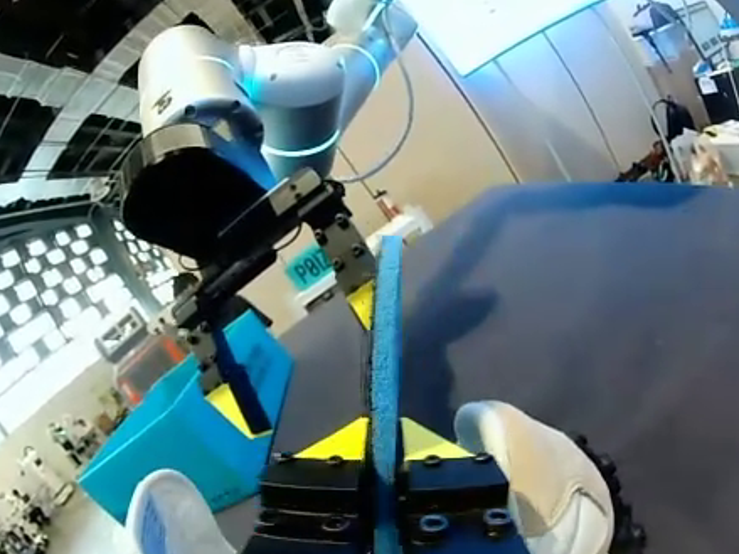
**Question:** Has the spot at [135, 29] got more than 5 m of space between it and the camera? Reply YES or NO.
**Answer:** NO

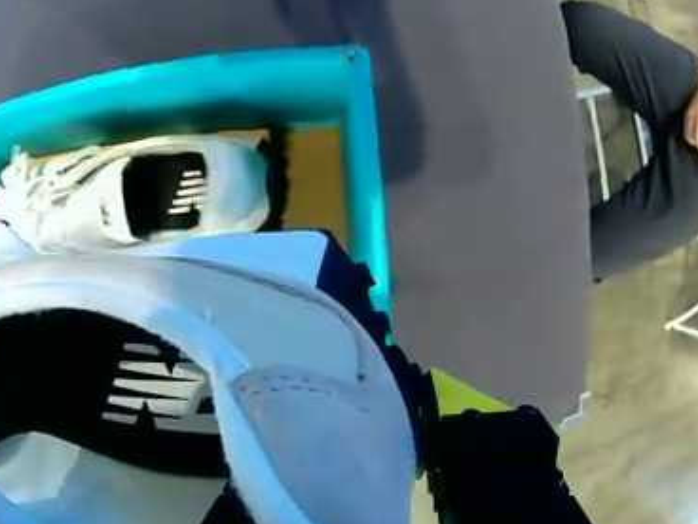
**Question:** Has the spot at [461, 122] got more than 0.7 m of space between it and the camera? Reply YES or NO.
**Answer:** NO

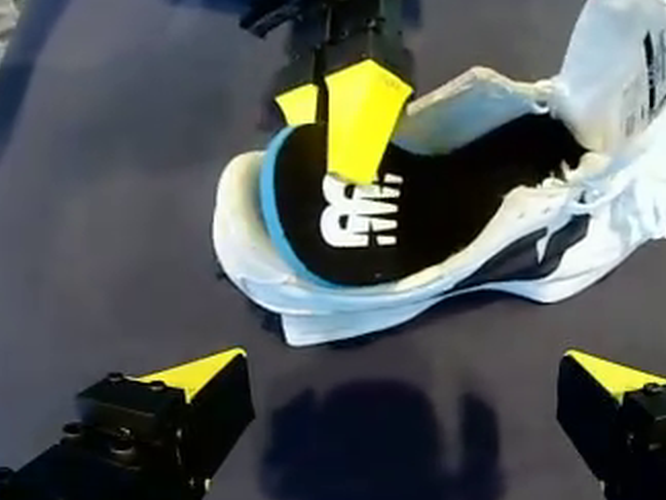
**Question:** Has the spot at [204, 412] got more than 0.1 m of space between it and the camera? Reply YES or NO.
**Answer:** NO

